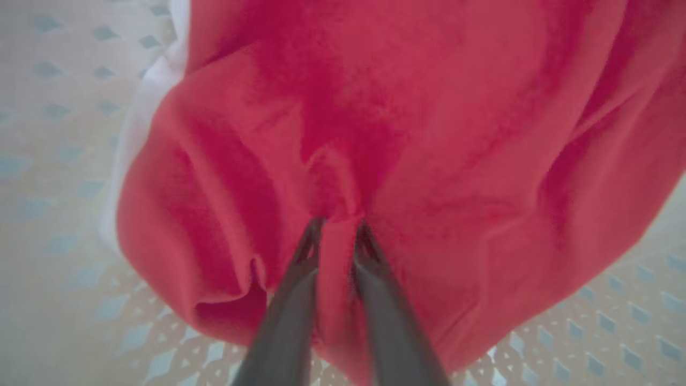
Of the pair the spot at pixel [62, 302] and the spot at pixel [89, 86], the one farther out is the spot at pixel [89, 86].
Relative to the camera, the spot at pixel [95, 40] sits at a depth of 10.3 centimetres.
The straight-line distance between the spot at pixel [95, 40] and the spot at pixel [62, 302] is 10.6 centimetres.
